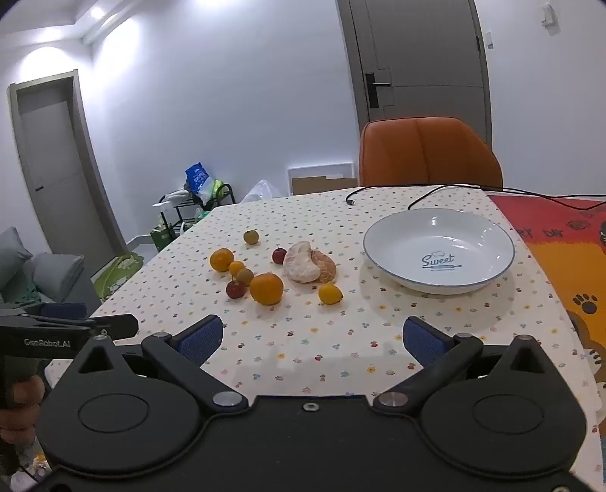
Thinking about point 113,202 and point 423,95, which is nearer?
point 423,95

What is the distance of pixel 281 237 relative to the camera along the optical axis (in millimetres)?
520

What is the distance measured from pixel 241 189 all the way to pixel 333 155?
2.489 ft

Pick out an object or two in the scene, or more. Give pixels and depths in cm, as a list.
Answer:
- orange chair [428, 151]: 77.5 cm
- white plate [439, 250]: 38.2 cm

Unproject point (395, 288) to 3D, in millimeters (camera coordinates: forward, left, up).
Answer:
(340, -104, -47)

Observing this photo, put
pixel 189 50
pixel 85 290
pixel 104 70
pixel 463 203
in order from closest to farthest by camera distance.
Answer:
1. pixel 463 203
2. pixel 85 290
3. pixel 189 50
4. pixel 104 70

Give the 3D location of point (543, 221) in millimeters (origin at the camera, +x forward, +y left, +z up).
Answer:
(410, -449, 55)

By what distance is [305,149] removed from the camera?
1.840 metres

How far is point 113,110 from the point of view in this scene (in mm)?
1956

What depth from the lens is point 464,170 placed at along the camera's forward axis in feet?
2.484

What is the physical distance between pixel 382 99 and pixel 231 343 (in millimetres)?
1719

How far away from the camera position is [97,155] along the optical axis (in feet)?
6.818

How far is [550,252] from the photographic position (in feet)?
1.081

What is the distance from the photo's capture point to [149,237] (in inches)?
102.39

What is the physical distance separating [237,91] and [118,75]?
134.3cm

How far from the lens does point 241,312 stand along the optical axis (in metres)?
0.346

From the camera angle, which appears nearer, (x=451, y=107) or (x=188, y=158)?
(x=451, y=107)

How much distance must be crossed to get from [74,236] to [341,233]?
2758mm
